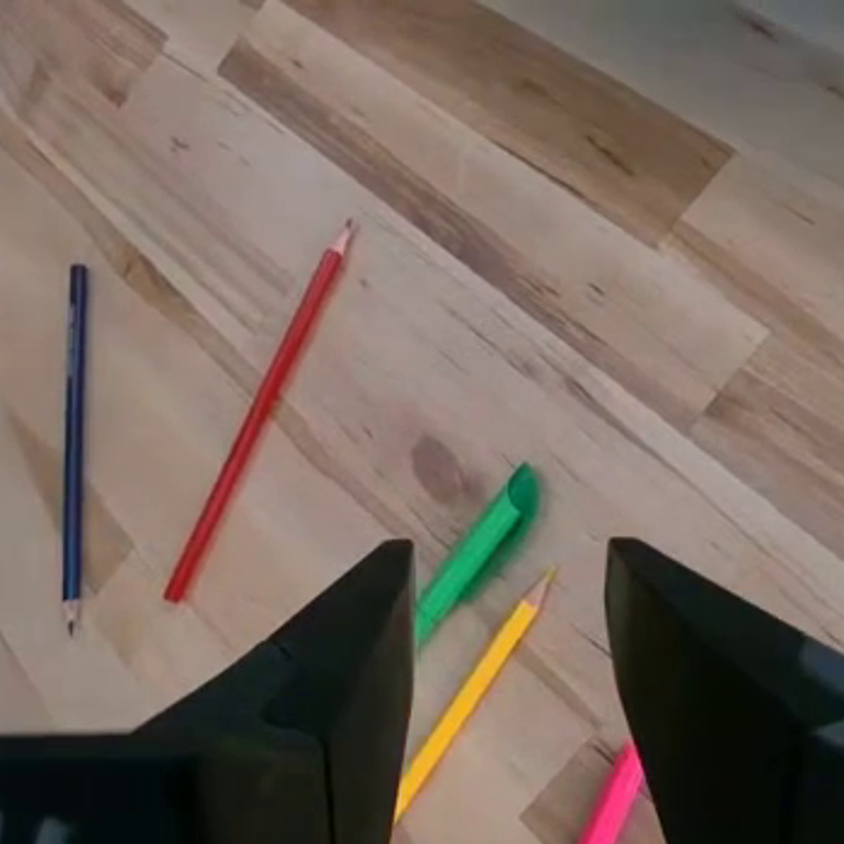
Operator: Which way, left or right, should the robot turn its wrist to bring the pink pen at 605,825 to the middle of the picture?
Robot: Right.
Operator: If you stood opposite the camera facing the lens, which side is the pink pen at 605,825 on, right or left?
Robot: Left.
